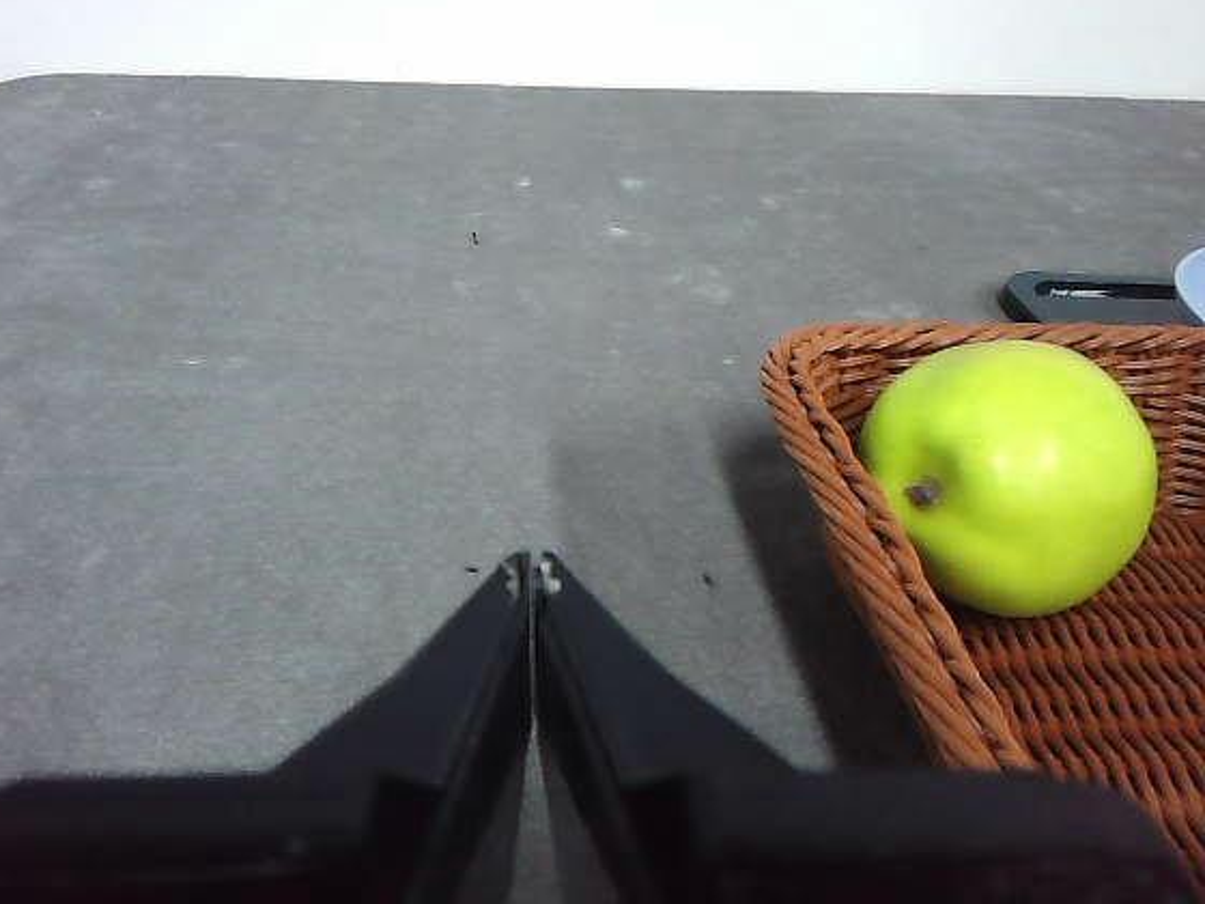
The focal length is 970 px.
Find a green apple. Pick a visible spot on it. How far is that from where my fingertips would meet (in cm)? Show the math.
Where the fingertips would meet: pixel (540, 624), depth ≈ 12.3 cm
Green apple: pixel (1012, 457), depth ≈ 23.9 cm
Ahead = object depth − fingertip depth = 23.9 − 12.3 = 11.6 cm
Right of the fingertips ≈ 11.6 cm
Down from the fingertips ≈ -1.3 cm
Straight-line distance = √(ahead² + right² + down²) = √(11.6² + 11.6² + (-1.3)²) = 16.5 cm
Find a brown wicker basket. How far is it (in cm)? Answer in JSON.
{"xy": [1087, 689], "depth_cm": 25.7}
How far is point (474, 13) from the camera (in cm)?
72.8
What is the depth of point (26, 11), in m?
0.707
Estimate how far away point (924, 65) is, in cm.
77.2
